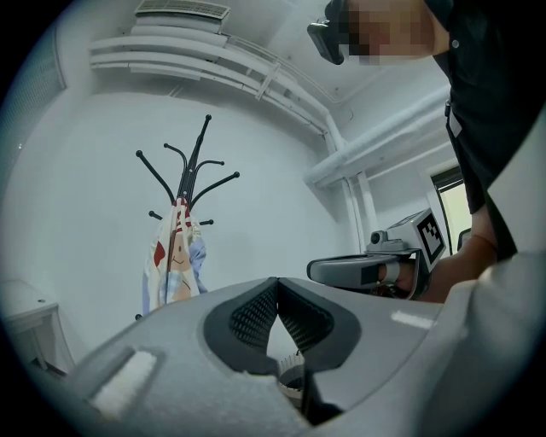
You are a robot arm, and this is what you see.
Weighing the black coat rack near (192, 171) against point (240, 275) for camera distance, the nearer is the black coat rack near (192, 171).
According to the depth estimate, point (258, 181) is 1081 mm from the camera.
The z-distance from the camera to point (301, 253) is 1125 mm.
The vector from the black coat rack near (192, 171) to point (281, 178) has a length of 911 mm.
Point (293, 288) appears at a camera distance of 89 mm.
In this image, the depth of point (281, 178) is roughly 1234 mm.
